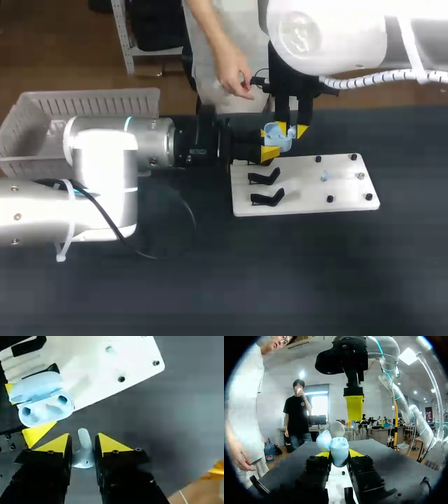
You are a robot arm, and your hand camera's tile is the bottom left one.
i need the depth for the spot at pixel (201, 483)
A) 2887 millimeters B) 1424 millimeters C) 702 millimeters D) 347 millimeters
B) 1424 millimeters

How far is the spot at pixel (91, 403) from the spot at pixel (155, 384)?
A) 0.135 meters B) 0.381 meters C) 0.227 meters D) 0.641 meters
A) 0.135 meters

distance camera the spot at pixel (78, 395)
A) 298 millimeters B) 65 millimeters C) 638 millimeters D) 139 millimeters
A) 298 millimeters

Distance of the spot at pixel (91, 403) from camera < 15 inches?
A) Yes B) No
A) Yes

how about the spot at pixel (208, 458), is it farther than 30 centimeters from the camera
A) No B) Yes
B) Yes

